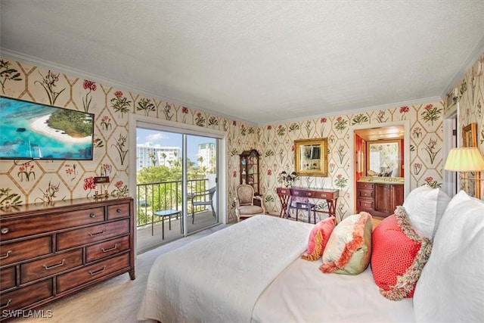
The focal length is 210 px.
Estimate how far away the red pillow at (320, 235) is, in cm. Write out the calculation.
Edge pixels: (329, 216), (309, 260)
True size ≈ 40.3 cm
Size in the image = √((329 − 309)² + (260 − 216)²) = 48 px
Depth = focal length × true size ÷ size in the image = 210 × 40.3 ÷ 48 = 176.3 cm
